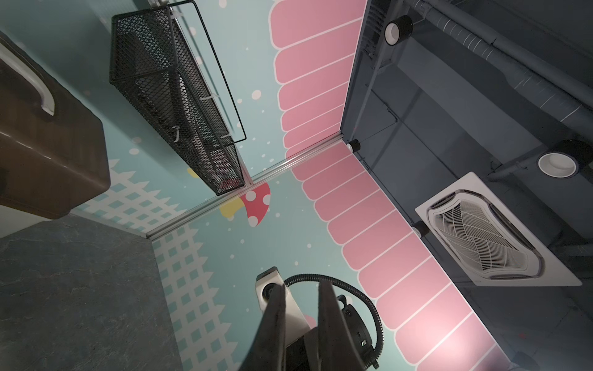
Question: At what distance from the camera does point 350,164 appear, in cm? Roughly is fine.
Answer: about 100cm

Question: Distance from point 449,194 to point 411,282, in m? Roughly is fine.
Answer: about 1.64m

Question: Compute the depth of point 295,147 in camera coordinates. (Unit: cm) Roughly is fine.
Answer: about 95cm

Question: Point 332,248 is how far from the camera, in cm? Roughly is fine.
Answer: about 83cm

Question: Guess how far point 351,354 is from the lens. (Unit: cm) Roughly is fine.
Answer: about 6cm

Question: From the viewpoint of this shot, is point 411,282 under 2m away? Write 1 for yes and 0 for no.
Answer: 1

